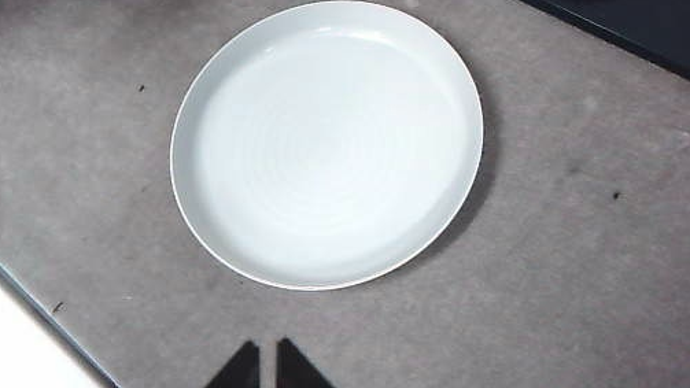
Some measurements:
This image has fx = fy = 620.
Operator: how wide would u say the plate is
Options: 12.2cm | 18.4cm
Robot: 18.4cm
